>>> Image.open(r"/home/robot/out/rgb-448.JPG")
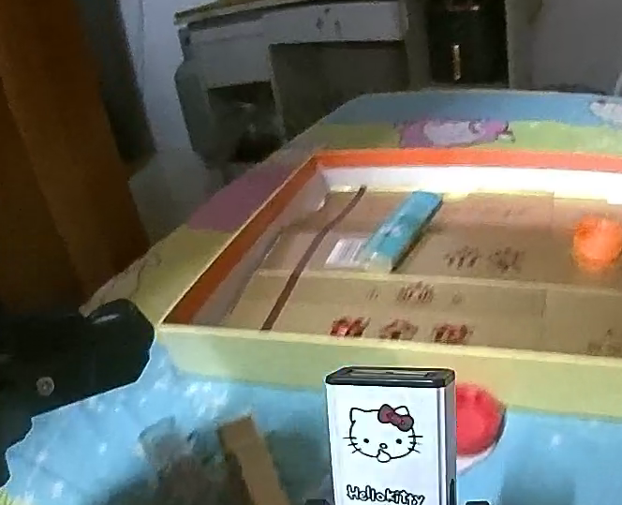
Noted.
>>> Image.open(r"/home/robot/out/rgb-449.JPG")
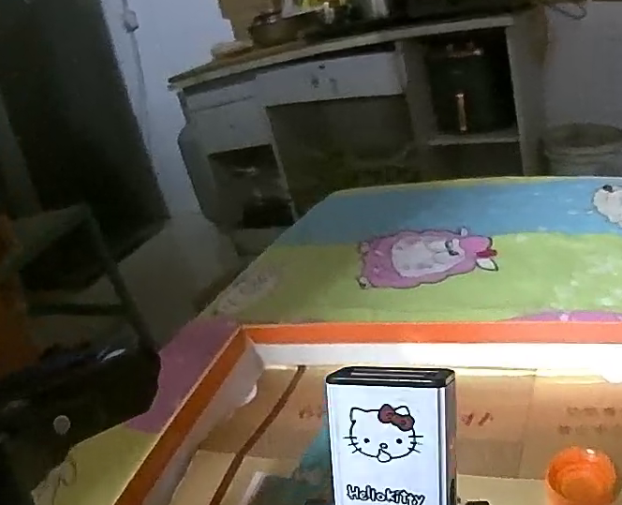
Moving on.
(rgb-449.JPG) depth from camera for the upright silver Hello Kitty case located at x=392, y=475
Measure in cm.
10 cm
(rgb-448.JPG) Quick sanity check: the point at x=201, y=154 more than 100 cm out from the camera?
yes
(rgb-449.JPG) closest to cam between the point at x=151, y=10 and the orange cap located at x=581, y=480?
the orange cap located at x=581, y=480
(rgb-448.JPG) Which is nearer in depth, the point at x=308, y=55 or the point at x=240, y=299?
the point at x=240, y=299
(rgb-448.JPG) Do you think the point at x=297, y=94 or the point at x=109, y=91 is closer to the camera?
the point at x=297, y=94
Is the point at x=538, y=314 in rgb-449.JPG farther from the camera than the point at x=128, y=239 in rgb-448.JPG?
no
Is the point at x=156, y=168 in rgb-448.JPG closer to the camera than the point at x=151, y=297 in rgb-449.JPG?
no
